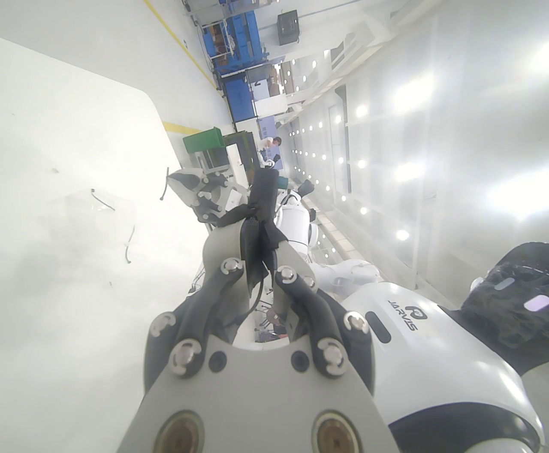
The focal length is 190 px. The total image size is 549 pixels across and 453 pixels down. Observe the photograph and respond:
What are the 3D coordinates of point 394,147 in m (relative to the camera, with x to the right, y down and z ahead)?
(3.107, -1.836, 4.547)

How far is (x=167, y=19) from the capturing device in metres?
2.909

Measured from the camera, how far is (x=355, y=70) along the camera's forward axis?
514.1cm

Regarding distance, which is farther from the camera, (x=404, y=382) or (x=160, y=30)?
(x=160, y=30)

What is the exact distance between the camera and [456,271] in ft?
12.977

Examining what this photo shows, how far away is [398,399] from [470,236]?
492.2 cm

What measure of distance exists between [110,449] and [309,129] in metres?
7.557

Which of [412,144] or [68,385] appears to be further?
[412,144]

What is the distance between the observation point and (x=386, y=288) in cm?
45.8

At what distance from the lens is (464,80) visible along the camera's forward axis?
3.168 m

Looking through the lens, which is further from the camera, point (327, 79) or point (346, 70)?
point (327, 79)

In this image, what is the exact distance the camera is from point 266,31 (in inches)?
175.02

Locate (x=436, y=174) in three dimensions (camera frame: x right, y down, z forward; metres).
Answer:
(3.474, -1.022, 3.858)

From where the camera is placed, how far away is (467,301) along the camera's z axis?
0.445 m

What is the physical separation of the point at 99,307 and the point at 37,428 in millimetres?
142

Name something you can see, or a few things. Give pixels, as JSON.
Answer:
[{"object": "loose tie", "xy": [128, 245]}]

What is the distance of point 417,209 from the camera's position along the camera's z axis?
4.383 m

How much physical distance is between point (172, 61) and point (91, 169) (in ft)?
11.206
